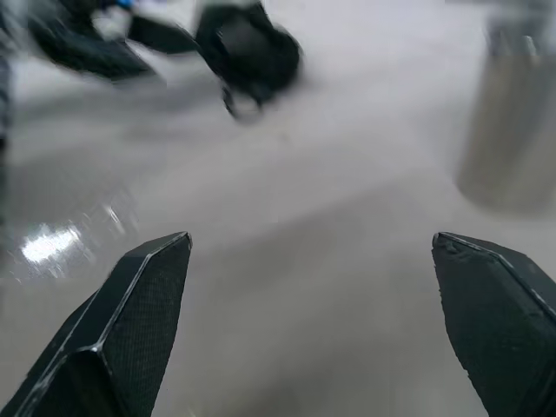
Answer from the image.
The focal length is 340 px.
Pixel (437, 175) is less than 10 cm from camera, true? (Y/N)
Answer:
N.
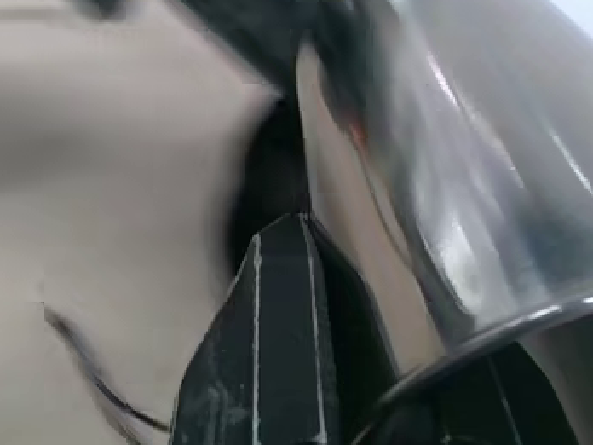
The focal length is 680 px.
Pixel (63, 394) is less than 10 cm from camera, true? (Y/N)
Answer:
N.
